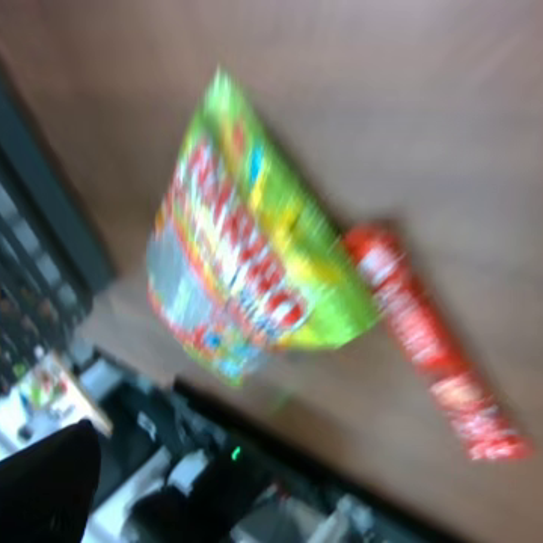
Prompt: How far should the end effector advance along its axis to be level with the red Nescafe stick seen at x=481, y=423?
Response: About 13.6 cm.

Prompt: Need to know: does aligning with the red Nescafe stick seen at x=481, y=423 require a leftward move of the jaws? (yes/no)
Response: No

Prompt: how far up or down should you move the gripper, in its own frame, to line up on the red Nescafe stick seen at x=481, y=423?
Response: Down: 11.5 cm.

